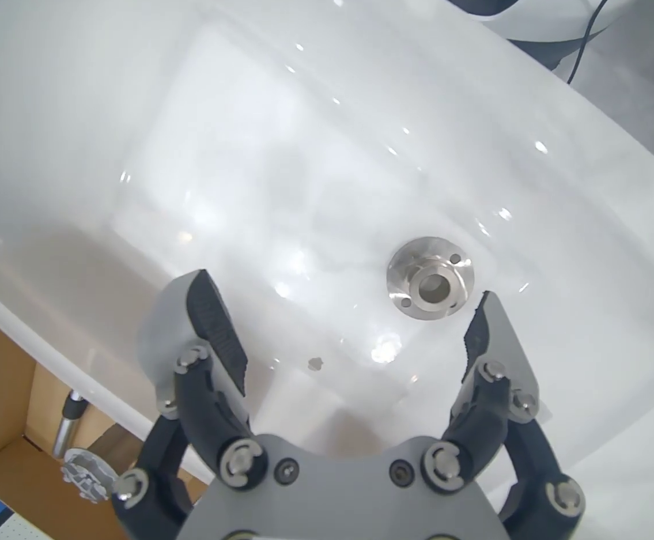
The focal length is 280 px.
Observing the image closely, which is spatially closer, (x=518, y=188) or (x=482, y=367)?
(x=482, y=367)

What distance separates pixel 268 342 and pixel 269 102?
16.5cm

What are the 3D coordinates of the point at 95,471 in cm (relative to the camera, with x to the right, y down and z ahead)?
(-18.5, 15.9, 19.9)

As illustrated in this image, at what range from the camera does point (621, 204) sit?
0.153 metres

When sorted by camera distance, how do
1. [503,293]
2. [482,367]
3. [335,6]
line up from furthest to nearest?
[503,293] > [335,6] > [482,367]

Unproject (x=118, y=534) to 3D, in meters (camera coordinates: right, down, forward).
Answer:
(-0.251, 0.317, 0.290)

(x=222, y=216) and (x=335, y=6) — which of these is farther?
(x=222, y=216)

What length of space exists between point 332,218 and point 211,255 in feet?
0.304

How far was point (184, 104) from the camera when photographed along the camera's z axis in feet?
0.573

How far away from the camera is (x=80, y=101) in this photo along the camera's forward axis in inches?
7.16

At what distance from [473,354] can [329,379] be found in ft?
0.460

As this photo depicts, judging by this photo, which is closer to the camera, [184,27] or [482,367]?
[482,367]

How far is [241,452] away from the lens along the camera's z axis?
6.0cm

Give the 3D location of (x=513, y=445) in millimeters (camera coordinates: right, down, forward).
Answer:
(53, 50, 73)

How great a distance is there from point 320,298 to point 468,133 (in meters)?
0.137

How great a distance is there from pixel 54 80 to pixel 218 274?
17.6 centimetres

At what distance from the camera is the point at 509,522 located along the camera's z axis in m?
0.059

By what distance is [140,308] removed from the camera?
0.173 metres

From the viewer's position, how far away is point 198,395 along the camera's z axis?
0.243 feet

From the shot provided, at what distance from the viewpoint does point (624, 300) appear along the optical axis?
0.169 m

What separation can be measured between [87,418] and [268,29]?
360mm

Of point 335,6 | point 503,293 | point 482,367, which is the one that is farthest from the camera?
point 503,293

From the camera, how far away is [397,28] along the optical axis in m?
0.146
